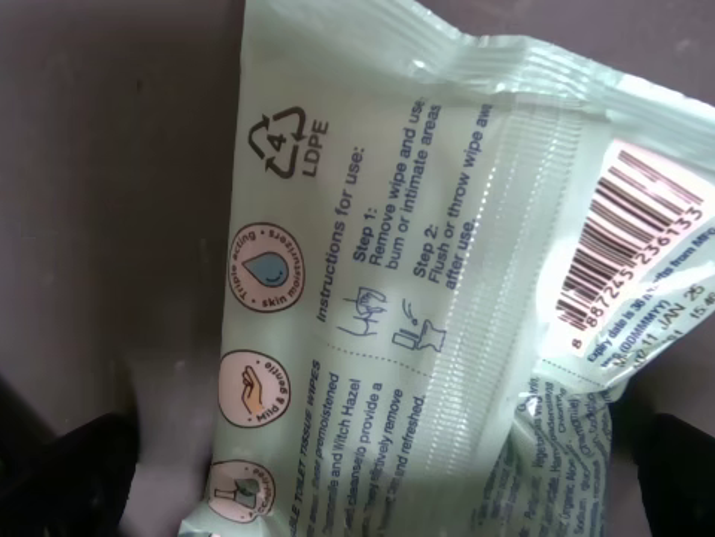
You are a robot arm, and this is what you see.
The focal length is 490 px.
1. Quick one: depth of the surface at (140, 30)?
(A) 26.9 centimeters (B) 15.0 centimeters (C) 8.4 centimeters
C
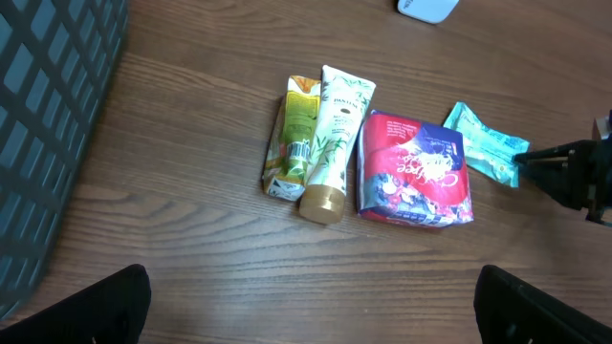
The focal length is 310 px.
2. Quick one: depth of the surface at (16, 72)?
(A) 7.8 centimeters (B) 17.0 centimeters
B
